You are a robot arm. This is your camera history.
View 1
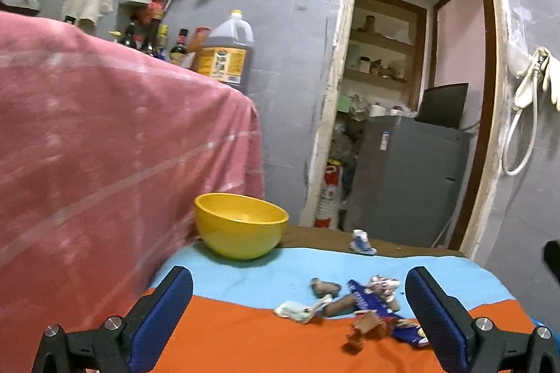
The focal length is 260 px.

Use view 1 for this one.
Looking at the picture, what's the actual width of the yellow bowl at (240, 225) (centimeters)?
My estimate is 12.1 centimeters.
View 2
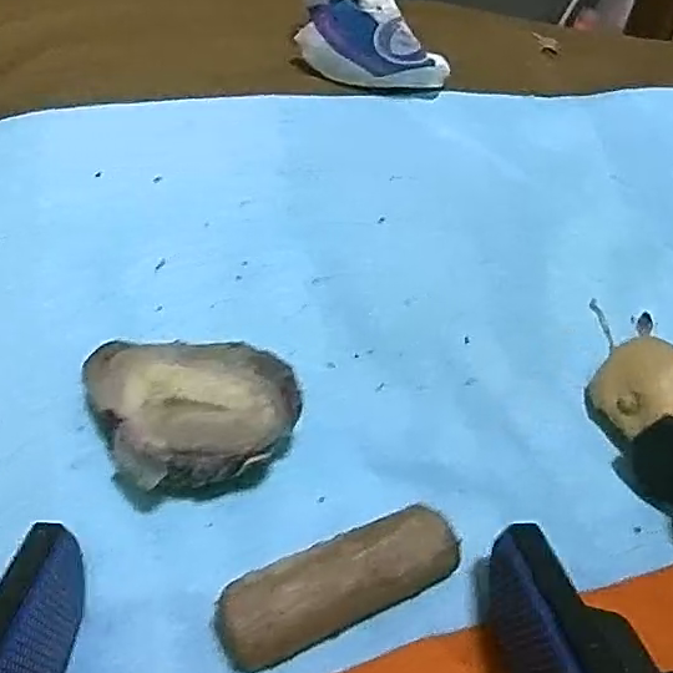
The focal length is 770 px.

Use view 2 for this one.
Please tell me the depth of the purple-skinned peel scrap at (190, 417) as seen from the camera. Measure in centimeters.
Roughly 12.6 centimeters from the viewpoint.
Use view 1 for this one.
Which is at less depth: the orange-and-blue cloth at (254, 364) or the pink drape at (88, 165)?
The nearer one is the pink drape.
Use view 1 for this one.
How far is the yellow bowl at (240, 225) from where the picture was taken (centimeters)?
Roughly 30.0 centimeters from the viewpoint.
